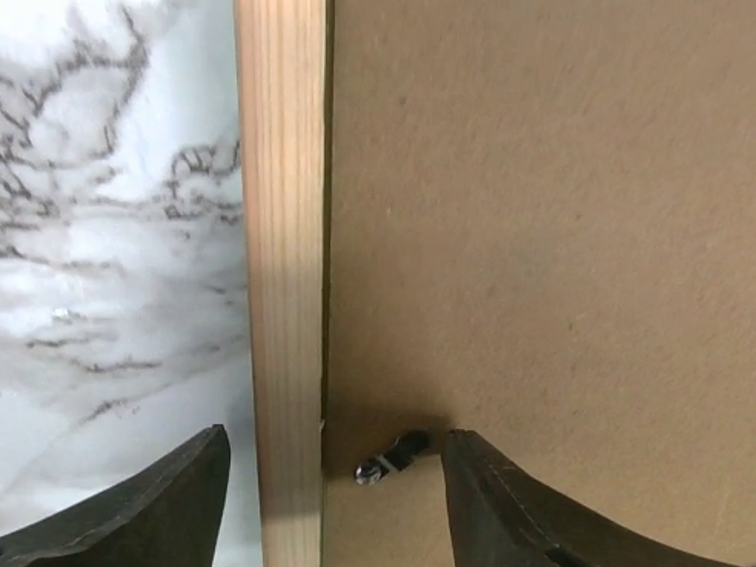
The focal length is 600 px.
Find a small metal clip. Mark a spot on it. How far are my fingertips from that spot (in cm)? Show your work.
Where the fingertips would meet: at (340, 445), depth ≈ 14.9 cm
Small metal clip: at (389, 458), depth ≈ 16.4 cm
Ahead = object depth − fingertip depth = 16.4 − 14.9 = 1.5 cm
Right of the fingertips ≈ 1.3 cm
Down from the fingertips ≈ 0.5 cm
Straight-line distance = √(ahead² + right² + down²) = √(1.5² + 1.3² + 0.5²) = 2.0 cm
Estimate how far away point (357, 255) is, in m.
0.140
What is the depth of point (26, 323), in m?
0.137
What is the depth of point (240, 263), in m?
0.137
